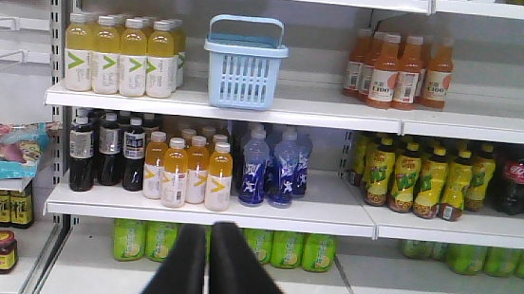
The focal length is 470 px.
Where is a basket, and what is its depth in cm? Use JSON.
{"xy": [243, 64], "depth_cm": 108.9}
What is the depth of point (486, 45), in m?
1.463
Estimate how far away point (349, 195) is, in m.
1.439
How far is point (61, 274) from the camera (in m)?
1.346
